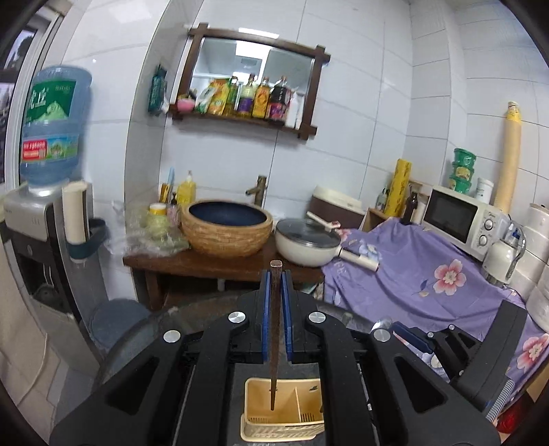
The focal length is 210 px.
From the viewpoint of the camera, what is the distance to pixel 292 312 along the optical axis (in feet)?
0.274

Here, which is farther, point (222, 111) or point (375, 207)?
point (375, 207)

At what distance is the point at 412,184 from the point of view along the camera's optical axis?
104.8 centimetres

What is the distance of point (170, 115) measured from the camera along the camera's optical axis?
2.877 feet

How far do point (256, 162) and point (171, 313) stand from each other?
82.5 cm

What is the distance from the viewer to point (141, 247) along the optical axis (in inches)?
26.60

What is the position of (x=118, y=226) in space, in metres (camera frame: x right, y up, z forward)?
(-0.578, -0.016, 0.635)

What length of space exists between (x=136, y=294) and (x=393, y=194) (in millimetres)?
1453

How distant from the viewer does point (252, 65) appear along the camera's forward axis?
2.862 ft

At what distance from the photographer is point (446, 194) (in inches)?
31.43

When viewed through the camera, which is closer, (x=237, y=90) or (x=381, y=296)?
(x=381, y=296)

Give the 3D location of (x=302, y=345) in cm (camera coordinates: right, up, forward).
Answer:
(1.0, -4.4, 6.6)

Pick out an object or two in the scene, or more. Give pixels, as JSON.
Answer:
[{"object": "perforated cream plastic caddy", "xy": [282, 408]}, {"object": "matt dark wooden chopstick", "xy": [273, 329]}]

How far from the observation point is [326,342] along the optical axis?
0.062m

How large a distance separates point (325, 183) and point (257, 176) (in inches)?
15.46

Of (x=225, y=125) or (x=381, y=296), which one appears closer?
(x=381, y=296)

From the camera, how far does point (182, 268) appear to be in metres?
0.680

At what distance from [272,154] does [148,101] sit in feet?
2.188
